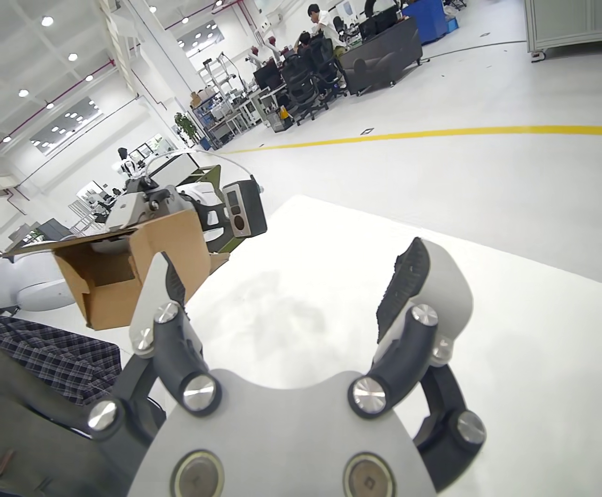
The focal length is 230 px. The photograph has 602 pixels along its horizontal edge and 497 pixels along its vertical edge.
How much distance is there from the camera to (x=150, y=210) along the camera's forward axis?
21.9 centimetres

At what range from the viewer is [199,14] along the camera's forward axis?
5.400 metres

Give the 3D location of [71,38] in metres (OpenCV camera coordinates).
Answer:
(-4.502, -4.060, 4.023)

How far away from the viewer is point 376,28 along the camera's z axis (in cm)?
288.9

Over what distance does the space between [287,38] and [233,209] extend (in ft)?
23.915

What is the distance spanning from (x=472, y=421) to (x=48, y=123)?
8115 mm

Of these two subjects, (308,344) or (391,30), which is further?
(391,30)

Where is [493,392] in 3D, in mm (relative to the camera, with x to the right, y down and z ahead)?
(213, 164, 213)

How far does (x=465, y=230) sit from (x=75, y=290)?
1346 millimetres

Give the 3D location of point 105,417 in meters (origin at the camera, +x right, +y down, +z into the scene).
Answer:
(-0.052, 0.051, 0.058)

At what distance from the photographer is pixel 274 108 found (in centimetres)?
434.7

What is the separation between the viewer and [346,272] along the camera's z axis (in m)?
0.435

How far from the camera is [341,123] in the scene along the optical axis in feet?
10.462

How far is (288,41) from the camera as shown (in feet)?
18.054

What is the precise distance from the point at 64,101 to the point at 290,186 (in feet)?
21.554

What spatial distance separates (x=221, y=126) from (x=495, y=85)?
547.4 centimetres

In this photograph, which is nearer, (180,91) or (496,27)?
(496,27)

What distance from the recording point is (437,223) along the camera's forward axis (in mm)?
1171

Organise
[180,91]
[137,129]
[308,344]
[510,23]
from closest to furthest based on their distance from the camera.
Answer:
[308,344]
[510,23]
[180,91]
[137,129]

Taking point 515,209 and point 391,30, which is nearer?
point 515,209

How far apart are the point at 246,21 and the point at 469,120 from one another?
6829mm

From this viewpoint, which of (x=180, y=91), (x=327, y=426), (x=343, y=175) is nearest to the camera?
(x=327, y=426)

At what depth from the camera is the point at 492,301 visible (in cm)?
27.1
